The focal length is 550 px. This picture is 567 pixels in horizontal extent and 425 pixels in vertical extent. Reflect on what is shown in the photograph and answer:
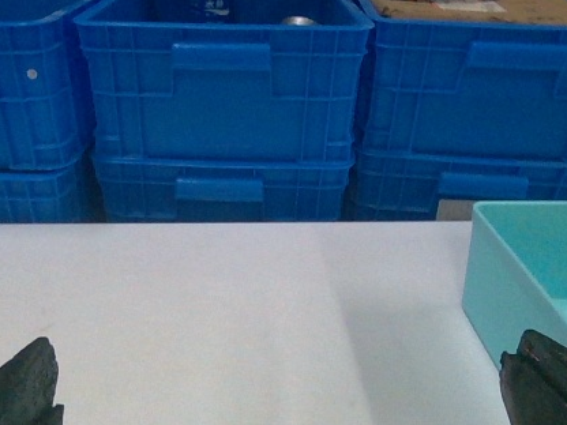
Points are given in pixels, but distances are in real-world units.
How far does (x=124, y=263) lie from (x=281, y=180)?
209mm

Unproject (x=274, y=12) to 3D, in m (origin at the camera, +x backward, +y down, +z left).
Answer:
(-0.933, -0.337, 0.016)

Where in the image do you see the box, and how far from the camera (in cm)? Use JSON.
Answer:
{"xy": [519, 275], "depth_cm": 39.5}

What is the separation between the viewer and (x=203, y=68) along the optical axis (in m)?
0.568

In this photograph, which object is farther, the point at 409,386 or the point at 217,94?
the point at 217,94

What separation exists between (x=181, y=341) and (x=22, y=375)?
1.243ft

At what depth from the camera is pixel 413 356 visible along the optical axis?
1.475 ft

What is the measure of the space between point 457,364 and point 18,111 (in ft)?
1.570

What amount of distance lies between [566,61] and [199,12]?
1.709 ft

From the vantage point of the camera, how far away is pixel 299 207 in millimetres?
671

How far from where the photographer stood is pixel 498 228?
1.573 feet

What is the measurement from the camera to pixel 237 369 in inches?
16.72

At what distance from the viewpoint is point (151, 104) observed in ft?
1.965

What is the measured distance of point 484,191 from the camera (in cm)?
68.7

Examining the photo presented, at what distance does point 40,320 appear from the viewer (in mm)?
463

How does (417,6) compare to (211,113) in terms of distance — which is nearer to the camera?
(211,113)

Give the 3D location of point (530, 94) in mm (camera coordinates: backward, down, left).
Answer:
(-649, -134, -279)

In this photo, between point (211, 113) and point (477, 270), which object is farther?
point (211, 113)
